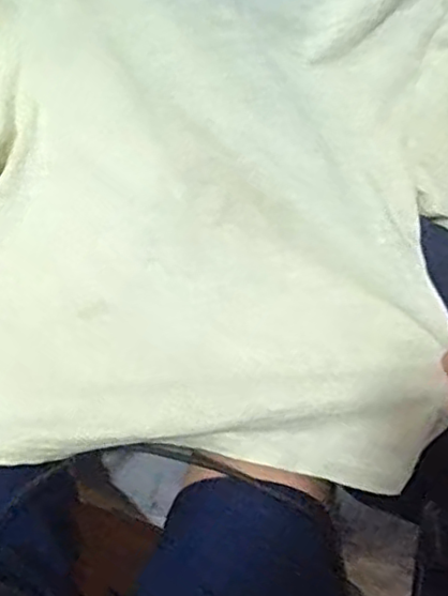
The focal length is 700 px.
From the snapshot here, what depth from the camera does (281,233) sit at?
50.0 centimetres

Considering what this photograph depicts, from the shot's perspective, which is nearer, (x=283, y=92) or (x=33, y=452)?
(x=33, y=452)

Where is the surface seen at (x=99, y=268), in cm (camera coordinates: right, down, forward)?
(-9.3, -2.2, 51.3)

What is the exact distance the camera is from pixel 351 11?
20.44 inches

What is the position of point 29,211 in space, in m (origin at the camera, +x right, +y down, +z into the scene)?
(-0.151, -0.067, 0.532)

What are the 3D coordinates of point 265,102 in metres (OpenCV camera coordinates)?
(0.026, -0.135, 0.499)

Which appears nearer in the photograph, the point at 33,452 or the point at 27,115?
the point at 33,452

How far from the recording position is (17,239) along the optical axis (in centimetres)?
52.6

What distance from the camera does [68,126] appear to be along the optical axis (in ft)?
1.776

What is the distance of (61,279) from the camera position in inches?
20.22

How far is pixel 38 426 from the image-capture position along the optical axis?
44.8 centimetres

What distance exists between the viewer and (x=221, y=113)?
1.620ft

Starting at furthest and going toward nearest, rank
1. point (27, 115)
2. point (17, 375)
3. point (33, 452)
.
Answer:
point (27, 115)
point (17, 375)
point (33, 452)

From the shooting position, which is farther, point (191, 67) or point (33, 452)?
point (191, 67)

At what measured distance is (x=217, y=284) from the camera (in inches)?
19.59

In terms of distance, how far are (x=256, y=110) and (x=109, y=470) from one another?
0.294m

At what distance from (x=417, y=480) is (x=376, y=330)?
0.334 ft

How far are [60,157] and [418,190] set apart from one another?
0.269 m

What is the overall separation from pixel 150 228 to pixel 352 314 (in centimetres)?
15.6

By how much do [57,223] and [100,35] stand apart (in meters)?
0.138

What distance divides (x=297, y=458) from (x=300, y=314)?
98mm

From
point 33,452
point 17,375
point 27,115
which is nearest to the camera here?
point 33,452

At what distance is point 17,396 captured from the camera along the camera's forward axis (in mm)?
465
